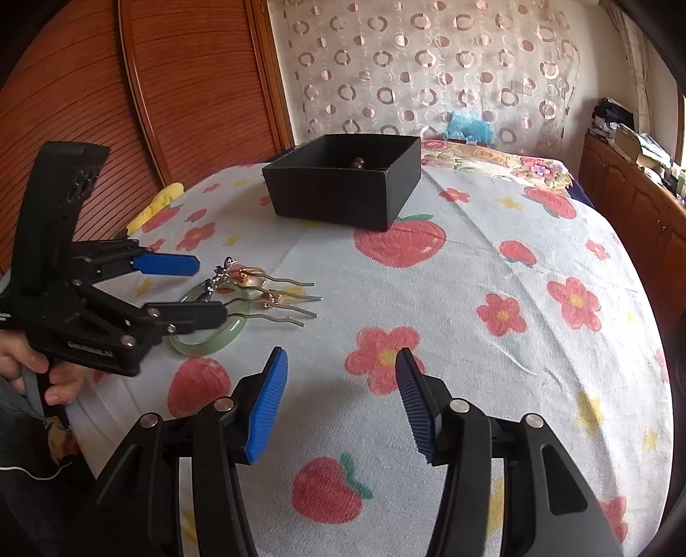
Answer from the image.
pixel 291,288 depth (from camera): 18.7 cm
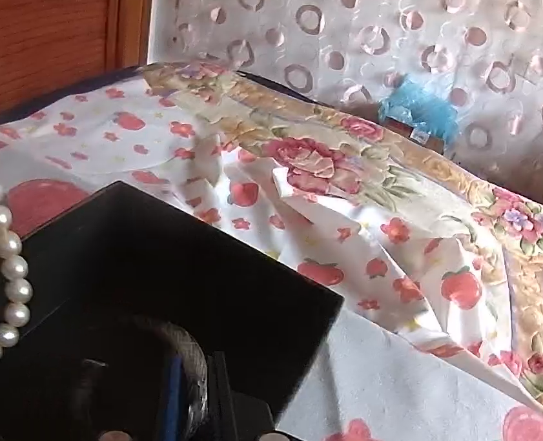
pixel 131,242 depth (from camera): 19.3 cm
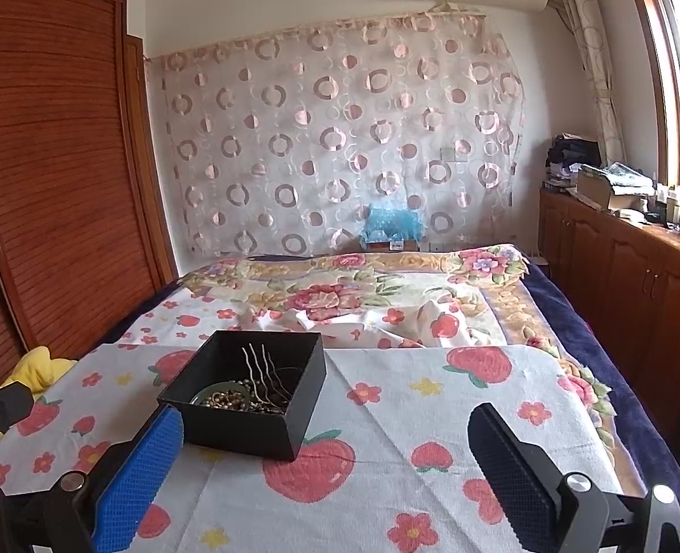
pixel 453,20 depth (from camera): 160.1 cm
